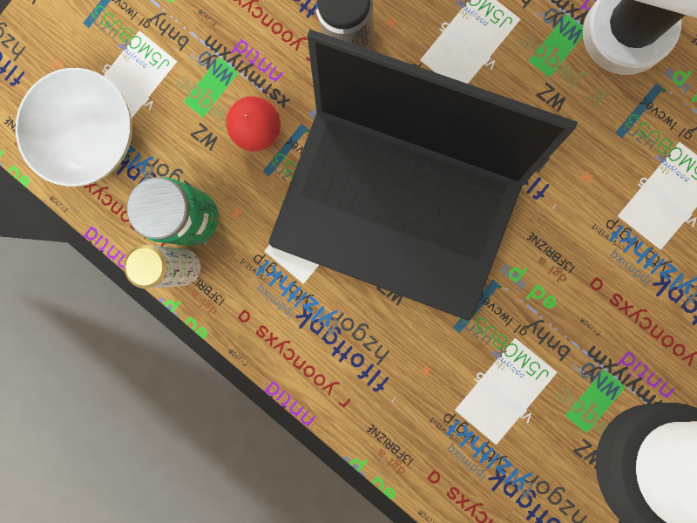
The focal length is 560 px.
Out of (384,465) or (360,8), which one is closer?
(360,8)

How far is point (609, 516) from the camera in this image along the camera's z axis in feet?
2.524

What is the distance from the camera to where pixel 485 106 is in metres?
0.616

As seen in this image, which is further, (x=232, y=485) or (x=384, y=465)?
(x=232, y=485)

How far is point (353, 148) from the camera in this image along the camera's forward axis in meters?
0.788

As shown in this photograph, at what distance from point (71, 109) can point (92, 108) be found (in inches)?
1.27

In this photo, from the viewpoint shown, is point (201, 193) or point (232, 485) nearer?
point (201, 193)

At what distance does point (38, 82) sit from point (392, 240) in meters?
0.537

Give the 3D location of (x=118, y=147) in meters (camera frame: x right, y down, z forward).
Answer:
(-0.332, -0.164, 0.816)

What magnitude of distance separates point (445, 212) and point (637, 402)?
0.367 meters

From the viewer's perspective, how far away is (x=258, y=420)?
1370mm

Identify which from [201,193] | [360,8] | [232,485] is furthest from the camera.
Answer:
[232,485]

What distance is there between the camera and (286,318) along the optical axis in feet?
2.638

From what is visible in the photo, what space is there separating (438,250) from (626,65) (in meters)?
0.346

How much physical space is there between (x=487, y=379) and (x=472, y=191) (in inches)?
10.28

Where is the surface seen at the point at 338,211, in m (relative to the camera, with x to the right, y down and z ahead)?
(-0.014, -0.070, 0.789)

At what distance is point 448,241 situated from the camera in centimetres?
77.7

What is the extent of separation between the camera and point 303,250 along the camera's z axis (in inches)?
31.18

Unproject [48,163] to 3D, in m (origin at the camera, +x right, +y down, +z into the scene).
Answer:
(-0.430, -0.140, 0.809)

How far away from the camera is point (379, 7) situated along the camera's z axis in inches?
31.59

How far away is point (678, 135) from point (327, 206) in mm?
490

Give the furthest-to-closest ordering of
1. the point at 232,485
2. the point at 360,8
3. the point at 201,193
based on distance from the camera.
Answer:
1. the point at 232,485
2. the point at 201,193
3. the point at 360,8

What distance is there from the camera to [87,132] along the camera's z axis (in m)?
0.824
